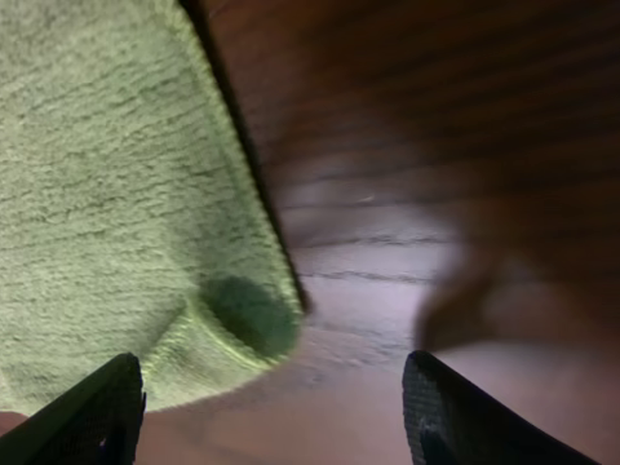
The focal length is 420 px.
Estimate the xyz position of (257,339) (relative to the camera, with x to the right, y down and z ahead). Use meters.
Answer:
(-0.015, 0.030, 0.117)

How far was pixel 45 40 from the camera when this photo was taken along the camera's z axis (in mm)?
95

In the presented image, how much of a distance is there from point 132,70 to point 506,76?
0.076m

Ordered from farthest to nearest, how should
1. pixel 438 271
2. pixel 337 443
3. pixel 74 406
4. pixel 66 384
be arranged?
pixel 66 384 > pixel 337 443 > pixel 438 271 > pixel 74 406

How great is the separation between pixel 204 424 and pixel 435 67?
5.30 inches

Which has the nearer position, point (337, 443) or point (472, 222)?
point (472, 222)

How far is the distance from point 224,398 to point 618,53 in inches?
5.12

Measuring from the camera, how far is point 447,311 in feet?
0.311

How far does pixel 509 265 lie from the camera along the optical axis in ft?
0.282

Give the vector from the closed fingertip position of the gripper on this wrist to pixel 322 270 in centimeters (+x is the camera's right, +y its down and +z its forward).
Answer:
(1.3, -2.5, 0.6)

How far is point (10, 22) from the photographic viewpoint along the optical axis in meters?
0.096

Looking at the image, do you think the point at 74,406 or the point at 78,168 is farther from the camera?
the point at 78,168

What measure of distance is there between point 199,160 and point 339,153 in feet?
0.110

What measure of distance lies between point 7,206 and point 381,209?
12.0 cm

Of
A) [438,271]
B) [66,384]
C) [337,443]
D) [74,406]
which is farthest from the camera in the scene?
[66,384]

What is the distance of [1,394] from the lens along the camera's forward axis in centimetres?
18.4

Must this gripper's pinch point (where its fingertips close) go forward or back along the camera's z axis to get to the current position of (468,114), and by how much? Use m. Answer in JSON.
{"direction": "back", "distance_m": 0.018}

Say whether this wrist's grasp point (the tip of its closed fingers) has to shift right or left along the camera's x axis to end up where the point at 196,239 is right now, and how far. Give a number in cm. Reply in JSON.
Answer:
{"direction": "left", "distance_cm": 2.0}

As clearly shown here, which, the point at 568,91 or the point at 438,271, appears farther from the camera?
the point at 438,271

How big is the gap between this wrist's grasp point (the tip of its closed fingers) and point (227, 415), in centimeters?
5.5

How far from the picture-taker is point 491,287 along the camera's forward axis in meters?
0.089

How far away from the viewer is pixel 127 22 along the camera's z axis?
0.087 m

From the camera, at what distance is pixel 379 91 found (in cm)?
7.9

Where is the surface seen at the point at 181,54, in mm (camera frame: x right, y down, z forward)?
(-27, -38, 87)

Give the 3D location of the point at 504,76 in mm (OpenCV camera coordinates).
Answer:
(32, -26, 72)

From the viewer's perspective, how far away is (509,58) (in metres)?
0.071

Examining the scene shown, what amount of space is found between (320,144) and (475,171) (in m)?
0.030
